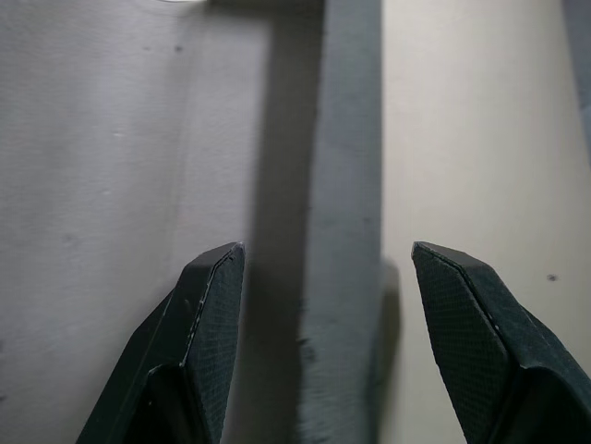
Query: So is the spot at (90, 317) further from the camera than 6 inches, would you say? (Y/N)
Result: N
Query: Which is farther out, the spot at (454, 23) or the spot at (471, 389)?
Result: spot at (454, 23)
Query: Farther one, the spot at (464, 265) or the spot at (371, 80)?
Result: spot at (371, 80)
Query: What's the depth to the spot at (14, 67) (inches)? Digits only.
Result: 4.7
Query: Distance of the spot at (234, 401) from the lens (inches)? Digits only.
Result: 3.5
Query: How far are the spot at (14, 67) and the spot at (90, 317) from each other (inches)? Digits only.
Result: 3.5
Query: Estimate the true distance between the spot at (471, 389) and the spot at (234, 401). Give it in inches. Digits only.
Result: 2.1
